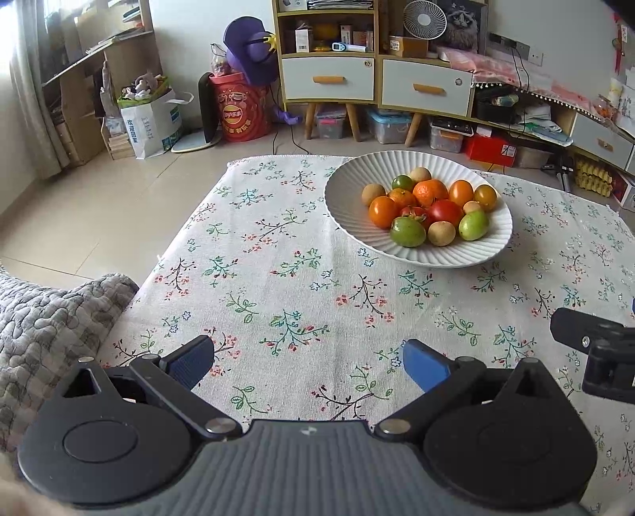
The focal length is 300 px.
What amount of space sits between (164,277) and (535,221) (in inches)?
18.08

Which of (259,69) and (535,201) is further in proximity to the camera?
(259,69)

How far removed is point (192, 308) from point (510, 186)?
17.51 inches

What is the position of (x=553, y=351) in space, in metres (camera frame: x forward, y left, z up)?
(0.190, -0.218, -0.071)

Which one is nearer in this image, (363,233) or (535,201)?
(363,233)

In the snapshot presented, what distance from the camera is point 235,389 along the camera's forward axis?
0.662 ft

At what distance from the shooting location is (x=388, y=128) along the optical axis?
1053mm

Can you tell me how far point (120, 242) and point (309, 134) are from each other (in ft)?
2.77

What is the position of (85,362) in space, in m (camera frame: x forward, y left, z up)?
(0.078, 0.078, -0.032)

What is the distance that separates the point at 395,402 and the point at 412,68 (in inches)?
42.20

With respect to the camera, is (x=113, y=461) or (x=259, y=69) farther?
(x=259, y=69)

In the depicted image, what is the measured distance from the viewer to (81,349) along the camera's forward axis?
8.06 inches

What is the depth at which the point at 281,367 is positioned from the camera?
0.21 meters

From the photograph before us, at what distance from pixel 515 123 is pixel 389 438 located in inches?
50.34

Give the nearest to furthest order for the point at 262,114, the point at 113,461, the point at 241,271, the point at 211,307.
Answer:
the point at 113,461
the point at 211,307
the point at 241,271
the point at 262,114

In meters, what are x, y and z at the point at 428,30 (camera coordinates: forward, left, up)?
(0.762, -0.450, 0.908)

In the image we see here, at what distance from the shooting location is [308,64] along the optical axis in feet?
2.91

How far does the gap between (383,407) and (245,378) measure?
0.335 feet

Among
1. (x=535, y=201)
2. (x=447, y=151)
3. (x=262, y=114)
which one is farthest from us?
(x=262, y=114)

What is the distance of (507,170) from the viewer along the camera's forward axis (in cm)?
96.9

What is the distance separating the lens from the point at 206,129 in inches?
44.41

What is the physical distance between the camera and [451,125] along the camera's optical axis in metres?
0.96

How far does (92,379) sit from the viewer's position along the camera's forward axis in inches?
2.86
